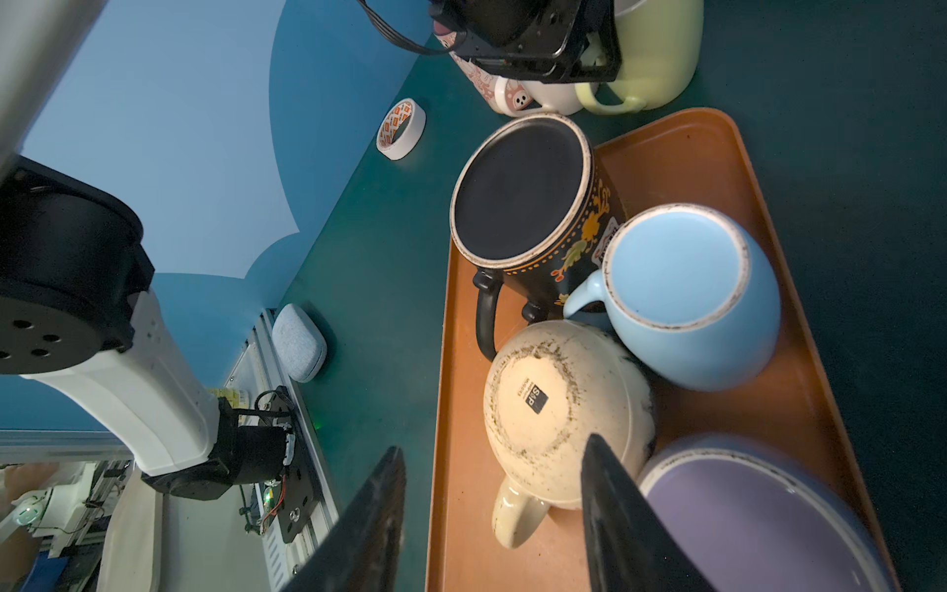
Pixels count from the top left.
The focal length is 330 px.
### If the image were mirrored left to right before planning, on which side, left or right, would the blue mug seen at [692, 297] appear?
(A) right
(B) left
(B) left

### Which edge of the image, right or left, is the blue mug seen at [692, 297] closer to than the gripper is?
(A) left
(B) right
(B) right

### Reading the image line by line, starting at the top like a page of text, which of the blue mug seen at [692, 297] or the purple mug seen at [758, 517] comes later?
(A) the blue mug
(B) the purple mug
(B) the purple mug

